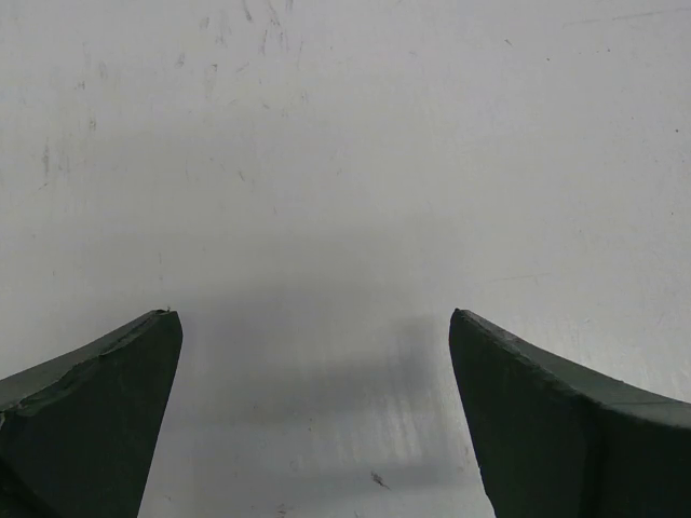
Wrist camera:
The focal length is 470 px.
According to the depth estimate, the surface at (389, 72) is 0.222 meters from the camera.
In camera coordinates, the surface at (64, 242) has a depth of 0.208 meters.
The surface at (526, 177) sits 0.202 meters from the camera.
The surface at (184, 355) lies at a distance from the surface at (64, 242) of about 0.081 meters.
